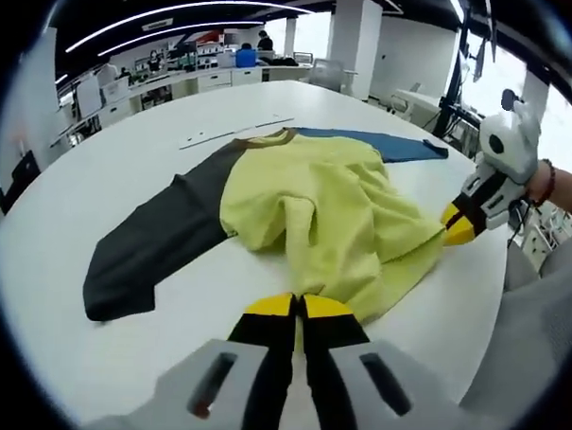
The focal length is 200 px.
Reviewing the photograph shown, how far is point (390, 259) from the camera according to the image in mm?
175

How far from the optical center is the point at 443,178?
0.319m

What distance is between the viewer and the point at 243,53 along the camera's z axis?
5.845ft

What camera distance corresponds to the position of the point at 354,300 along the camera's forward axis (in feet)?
0.450

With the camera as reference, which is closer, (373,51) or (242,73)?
(242,73)

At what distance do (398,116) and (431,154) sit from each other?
2.563 meters

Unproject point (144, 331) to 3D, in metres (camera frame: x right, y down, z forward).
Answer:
(-0.136, 0.111, 0.129)

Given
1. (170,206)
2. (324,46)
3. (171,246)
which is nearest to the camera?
(171,246)

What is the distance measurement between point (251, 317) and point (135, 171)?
1.219 feet

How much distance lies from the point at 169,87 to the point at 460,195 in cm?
480.8

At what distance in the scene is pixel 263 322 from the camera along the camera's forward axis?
85mm

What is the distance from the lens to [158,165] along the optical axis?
312 mm

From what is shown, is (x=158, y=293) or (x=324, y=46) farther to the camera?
(x=324, y=46)

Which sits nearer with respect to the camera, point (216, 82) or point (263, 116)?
point (263, 116)

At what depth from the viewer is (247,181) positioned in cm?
25.7

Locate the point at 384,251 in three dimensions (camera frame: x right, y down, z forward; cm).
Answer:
(9.4, 3.5, 17.3)

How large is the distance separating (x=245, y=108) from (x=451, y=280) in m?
0.620

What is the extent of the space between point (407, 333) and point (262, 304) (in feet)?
0.468

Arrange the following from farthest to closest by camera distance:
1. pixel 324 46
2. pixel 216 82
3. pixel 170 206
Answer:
pixel 324 46 > pixel 216 82 > pixel 170 206

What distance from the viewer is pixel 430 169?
339 millimetres

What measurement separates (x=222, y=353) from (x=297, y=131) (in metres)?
0.412

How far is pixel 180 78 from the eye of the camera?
66.75 inches

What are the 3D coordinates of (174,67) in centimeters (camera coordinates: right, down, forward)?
(-290.8, -370.1, 344.6)
